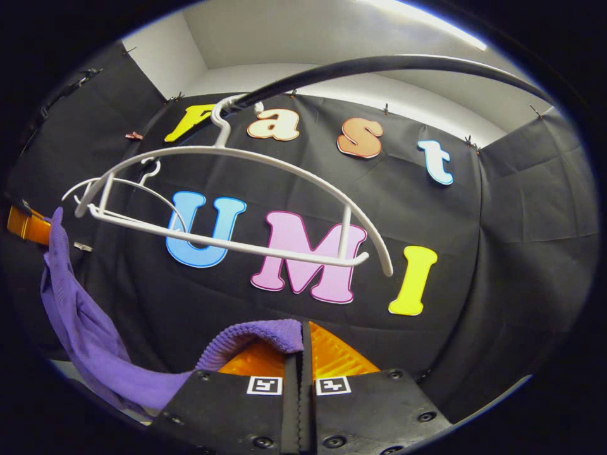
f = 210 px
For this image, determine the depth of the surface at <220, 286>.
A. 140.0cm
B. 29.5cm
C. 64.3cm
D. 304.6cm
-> C. 64.3cm
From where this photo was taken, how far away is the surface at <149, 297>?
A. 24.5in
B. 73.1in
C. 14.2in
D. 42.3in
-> A. 24.5in
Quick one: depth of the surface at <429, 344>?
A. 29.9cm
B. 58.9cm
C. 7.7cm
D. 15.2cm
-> B. 58.9cm
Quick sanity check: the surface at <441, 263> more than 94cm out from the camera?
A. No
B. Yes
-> A. No
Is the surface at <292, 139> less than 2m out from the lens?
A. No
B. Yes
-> B. Yes
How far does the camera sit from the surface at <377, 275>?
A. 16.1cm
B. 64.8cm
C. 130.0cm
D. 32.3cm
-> B. 64.8cm
